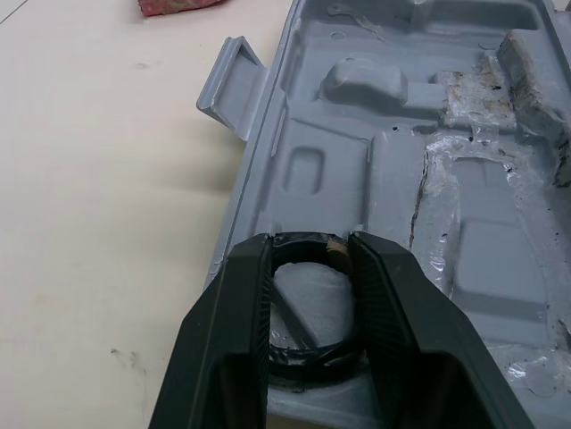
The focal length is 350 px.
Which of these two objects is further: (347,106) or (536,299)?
(347,106)

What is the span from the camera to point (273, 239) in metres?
0.107

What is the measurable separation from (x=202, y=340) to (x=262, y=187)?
6.9cm

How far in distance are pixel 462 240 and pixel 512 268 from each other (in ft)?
0.053

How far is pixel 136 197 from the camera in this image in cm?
14.1

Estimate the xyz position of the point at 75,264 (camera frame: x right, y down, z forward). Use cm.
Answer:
(-7.7, 1.8, 12.9)

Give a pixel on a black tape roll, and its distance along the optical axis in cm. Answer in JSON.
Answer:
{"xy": [312, 365], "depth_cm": 8.3}

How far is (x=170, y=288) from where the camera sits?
0.393ft

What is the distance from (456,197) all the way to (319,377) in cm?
8.0

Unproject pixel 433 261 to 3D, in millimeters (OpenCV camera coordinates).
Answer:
(47, 15, 111)

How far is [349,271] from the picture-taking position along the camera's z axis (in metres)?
0.104

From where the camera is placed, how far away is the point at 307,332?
9.6 cm

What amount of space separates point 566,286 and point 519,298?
1.5 cm

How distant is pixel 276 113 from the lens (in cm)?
13.8

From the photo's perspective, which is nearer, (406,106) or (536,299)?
(536,299)

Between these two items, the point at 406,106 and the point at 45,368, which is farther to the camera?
the point at 406,106

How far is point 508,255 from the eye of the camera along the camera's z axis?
11.0 centimetres

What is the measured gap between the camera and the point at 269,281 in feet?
0.301
